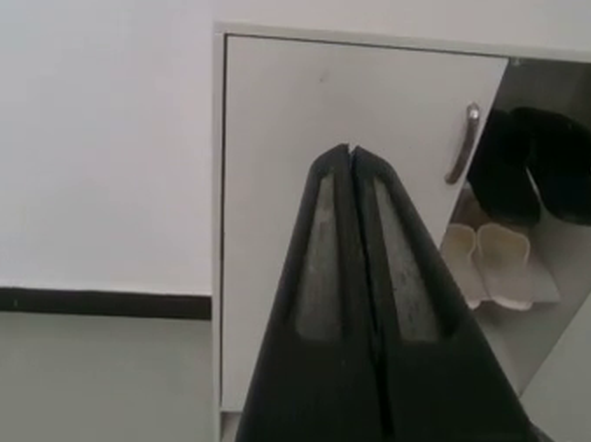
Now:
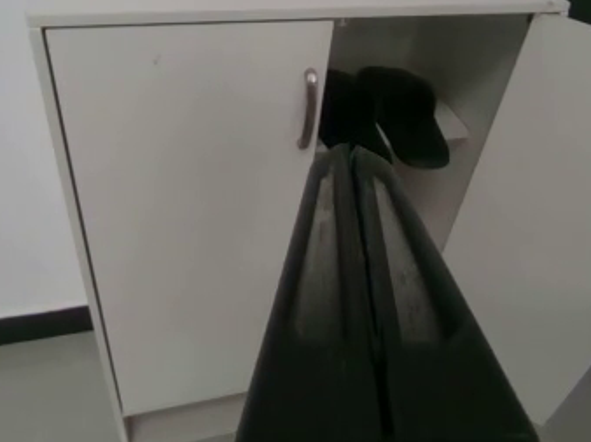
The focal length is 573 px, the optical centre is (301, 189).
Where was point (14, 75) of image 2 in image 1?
[181, 71]
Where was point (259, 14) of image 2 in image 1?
[433, 44]
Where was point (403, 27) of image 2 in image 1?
[569, 70]
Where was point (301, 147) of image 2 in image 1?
[449, 182]
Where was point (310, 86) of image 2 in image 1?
[470, 122]
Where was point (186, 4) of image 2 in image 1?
[362, 25]
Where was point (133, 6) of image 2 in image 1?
[312, 22]
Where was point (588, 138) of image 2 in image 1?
out of view
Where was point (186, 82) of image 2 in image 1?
[347, 102]
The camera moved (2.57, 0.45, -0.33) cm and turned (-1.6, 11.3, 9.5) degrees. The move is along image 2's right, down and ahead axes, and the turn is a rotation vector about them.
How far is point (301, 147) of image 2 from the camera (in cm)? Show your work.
Match in image 1: (449, 182)
Lens distortion: small
Without the rotation = (449, 182) rotated by (1.6, -11.3, -9.5) degrees = (329, 152)
Shift in x = 329 − 301 = 28 px
Pixels from centre = 329 − 301 = 28 px
Depth = (focal length × move right − pixels from centre × move ahead) / shift = (573 × 2.57 − 28 × (-0.33)) / 28 = (1472.61 − (-9.24)) / 28 = 1481.85 / 28 = 52.9 cm
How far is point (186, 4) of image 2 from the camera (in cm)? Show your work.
Match in image 1: (362, 25)
Lens distortion: small
Without the rotation = (362, 25) rotated by (1.6, -11.3, -9.5) degrees = (220, 9)
Shift in x = 220 − 186 = 34 px
Pixels from centre = 220 − 301 = -81 px
Depth = (focal length × move right − pixels from centre × move ahead) / shift = (573 × 2.57 − (-81) × (-0.33)) / 34 = (1472.61 − 26.73) / 34 = 1445.88 / 34 = 42.5 cm
